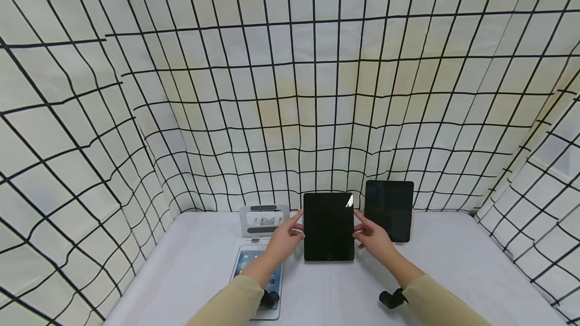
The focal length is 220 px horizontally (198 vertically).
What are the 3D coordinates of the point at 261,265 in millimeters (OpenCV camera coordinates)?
(-80, 238, 460)

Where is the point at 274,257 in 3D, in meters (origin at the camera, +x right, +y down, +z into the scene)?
(-0.056, 0.231, 0.485)

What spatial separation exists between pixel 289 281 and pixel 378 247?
240mm

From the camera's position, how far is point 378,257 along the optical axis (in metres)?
0.501

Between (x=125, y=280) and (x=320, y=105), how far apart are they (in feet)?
2.194

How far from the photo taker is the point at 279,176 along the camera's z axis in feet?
2.346

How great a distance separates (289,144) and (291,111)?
0.113m

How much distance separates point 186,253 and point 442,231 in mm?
748

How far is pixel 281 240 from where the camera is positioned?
520 millimetres

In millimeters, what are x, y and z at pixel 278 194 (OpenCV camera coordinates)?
(-74, 122, 747)

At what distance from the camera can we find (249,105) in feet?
1.872

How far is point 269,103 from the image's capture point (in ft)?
1.872

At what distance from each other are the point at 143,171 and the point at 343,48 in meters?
0.587

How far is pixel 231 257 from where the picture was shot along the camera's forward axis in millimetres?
611

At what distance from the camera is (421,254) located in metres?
0.603

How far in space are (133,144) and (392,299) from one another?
2.298 feet

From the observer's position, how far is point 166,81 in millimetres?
553

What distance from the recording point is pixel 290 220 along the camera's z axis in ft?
1.844
